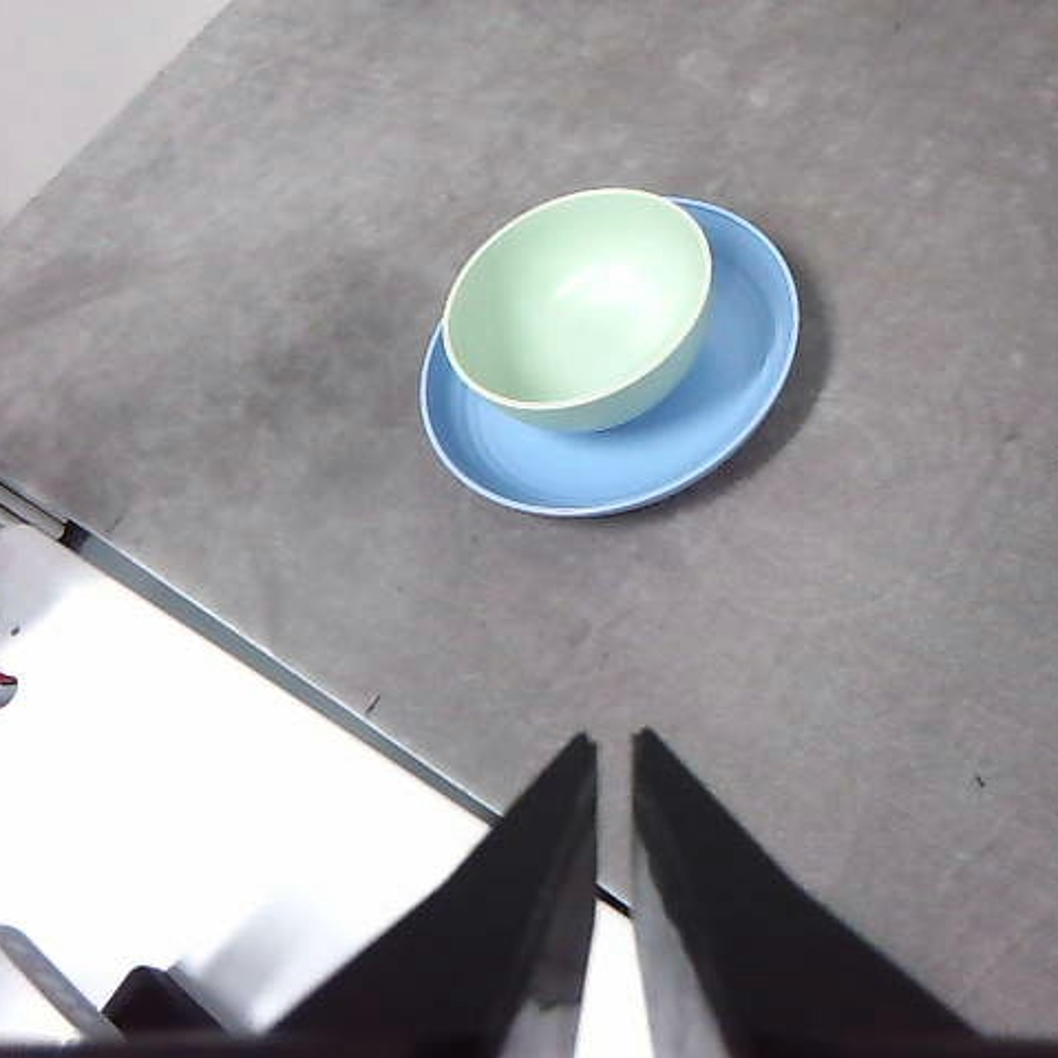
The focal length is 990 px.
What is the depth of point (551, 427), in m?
0.47
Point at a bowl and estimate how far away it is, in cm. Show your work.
Position in the image: (575, 314)
Opposite edges: (445, 309), (705, 309)
Size in pixels = 705 − 445 = 260 px
Physical size ≈ 13.1 cm
Distance = focal length × physical size / size in pixels = 990 × 13.1 / 260 = 49.9 cm
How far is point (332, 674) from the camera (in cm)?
48.1
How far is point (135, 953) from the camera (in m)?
0.44
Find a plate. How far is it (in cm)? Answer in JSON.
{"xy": [520, 464], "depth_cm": 50.2}
